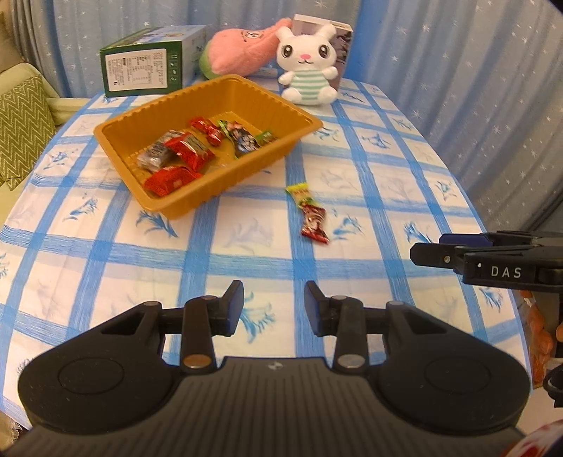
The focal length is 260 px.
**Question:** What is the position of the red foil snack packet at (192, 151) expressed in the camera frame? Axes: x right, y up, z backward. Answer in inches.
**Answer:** (-4.4, 3.8, -13.2)

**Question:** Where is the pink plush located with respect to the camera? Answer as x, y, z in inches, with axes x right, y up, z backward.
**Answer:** (-3.1, 15.0, -19.4)

